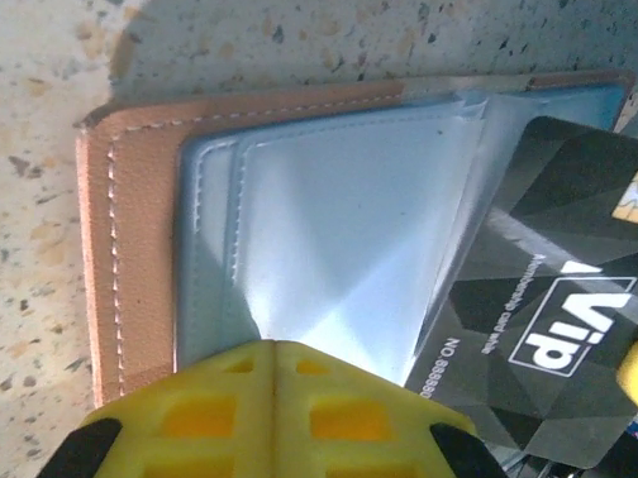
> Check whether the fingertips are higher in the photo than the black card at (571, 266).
no
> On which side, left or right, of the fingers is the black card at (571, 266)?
right
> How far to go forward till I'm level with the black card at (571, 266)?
2 centimetres
